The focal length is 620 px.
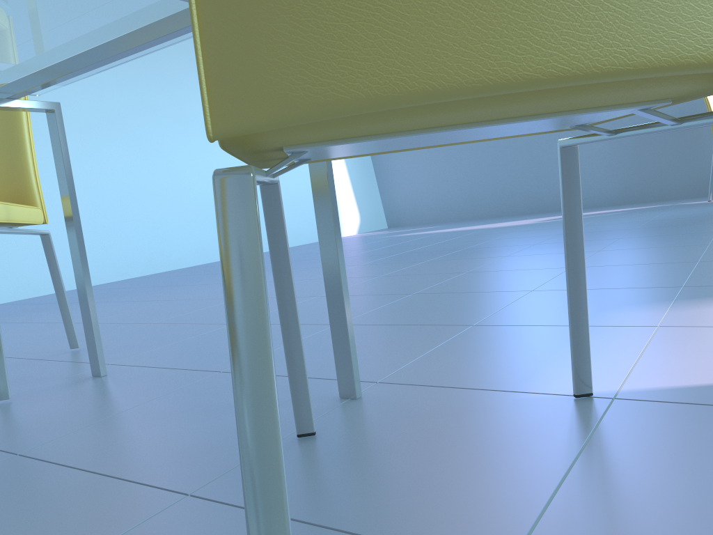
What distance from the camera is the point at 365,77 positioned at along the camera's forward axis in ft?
1.09

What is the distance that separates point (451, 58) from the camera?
0.33 meters

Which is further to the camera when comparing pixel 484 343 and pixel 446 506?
pixel 484 343

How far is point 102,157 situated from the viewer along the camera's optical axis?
3.71m

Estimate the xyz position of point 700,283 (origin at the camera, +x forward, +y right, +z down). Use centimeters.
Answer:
(143, 79, 4)

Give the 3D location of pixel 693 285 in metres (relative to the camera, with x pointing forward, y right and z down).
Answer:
(1.42, 0.78, 0.04)

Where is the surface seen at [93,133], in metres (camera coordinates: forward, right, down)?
(3.67, -1.56, -0.80)

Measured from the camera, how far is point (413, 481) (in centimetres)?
62

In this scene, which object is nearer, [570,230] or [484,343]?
[570,230]

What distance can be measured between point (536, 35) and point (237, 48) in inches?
6.4

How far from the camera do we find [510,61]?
0.33 m

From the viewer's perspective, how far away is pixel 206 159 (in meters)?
4.34

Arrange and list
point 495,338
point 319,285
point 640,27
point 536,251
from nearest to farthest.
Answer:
point 640,27 < point 495,338 < point 319,285 < point 536,251

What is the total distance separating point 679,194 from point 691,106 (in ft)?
2.11

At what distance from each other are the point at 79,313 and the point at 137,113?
1957 millimetres

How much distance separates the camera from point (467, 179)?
557 cm

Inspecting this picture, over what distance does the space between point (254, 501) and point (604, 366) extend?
716 mm

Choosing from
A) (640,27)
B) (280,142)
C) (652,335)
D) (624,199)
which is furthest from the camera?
(624,199)

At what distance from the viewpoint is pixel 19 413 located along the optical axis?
107cm

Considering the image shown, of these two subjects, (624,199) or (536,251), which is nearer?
(536,251)

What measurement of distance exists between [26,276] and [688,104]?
456cm

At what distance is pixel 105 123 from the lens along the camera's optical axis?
374cm

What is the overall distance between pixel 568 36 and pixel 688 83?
112 mm
